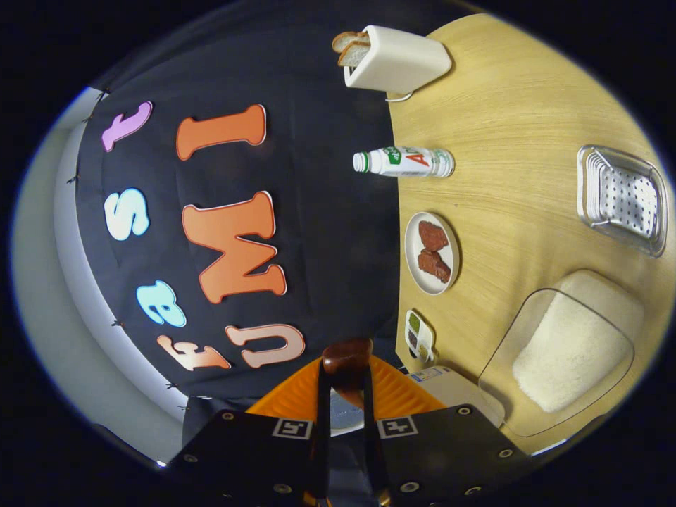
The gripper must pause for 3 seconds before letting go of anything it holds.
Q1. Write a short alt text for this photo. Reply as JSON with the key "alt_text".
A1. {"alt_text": "Fisheye view from a gripper of a wooden table with food and containers, in front of a black cloth with colourful letters"}

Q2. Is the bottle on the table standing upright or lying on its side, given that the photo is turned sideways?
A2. Standing upright

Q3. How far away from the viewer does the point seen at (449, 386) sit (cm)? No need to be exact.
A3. 35 cm

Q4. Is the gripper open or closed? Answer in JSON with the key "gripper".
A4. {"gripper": "closed"}

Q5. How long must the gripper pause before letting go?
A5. 3 seconds

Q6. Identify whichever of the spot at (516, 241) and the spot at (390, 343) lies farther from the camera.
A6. the spot at (390, 343)

